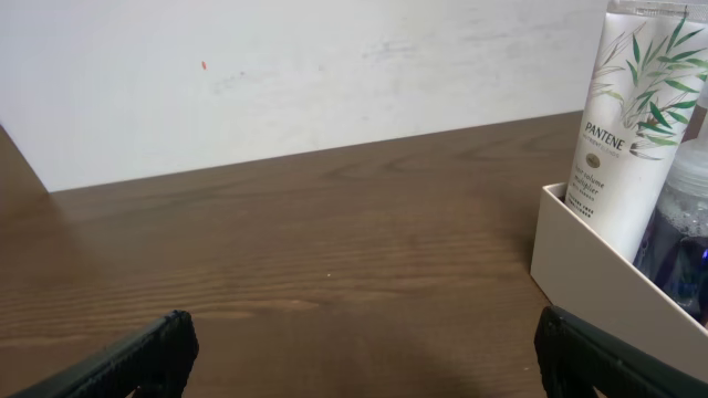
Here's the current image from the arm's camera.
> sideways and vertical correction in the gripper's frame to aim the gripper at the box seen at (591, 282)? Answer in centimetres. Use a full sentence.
In the tool frame, pointing the fingers straight at the box seen at (591, 282) calls for a shift of 15.2 cm to the right and 7.7 cm down.
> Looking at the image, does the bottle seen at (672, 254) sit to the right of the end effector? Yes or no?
Yes
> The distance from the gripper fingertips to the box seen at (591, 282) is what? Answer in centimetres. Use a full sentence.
The straight-line distance between the gripper tips and the box seen at (591, 282) is 20.5 cm.
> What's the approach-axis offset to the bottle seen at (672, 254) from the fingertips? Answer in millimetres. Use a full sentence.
The fingertips would come level with the bottle seen at (672, 254) after a forward move of 113 mm.
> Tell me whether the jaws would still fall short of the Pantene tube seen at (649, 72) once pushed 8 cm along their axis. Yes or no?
Yes
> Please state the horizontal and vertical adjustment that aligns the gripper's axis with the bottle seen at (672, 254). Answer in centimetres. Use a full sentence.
The in-plane displacement from the gripper axis to the bottle seen at (672, 254) amounts to 19.7 cm to the right and 5.6 cm down.
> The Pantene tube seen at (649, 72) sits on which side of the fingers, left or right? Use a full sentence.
The Pantene tube seen at (649, 72) is positioned to the gripper's right.
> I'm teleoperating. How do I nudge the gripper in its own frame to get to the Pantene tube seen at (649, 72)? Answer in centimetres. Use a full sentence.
The hand-frame displacement from the fingertips to the Pantene tube seen at (649, 72) is 15.2 cm to the right, 5.1 cm up and 12.3 cm forward.
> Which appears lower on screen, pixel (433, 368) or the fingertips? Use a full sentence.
In the image, pixel (433, 368) appears lower than the fingertips.
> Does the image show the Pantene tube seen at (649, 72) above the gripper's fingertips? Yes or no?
Yes.
